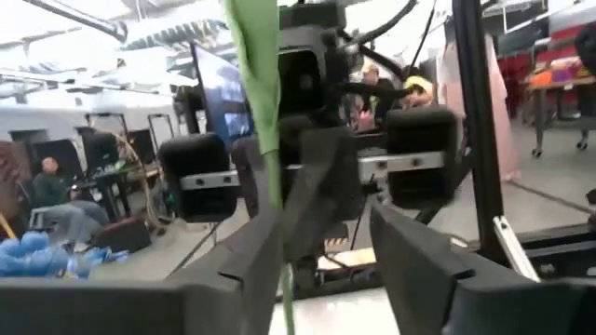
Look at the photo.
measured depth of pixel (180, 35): 13.8 feet
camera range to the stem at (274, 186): 0.5 feet
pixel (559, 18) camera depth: 14.8 feet
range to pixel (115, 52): 14.1 feet
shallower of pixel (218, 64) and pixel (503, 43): Pixel (218, 64)
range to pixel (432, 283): 0.2 feet
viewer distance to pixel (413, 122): 0.6 feet
